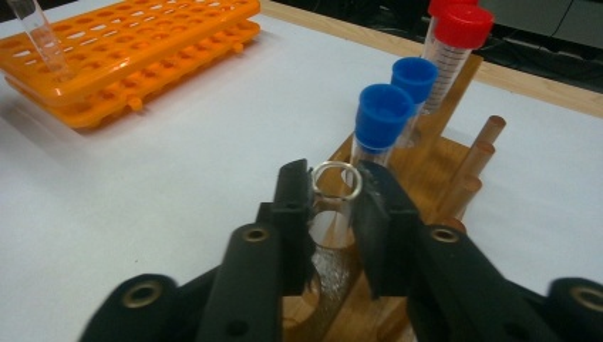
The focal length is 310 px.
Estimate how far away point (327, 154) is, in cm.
25.6
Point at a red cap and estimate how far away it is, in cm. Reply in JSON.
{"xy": [465, 22], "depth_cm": 12.2}
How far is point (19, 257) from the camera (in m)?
0.19
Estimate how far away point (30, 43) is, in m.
0.28
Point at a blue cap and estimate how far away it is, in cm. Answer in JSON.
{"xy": [386, 109], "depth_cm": 9.5}
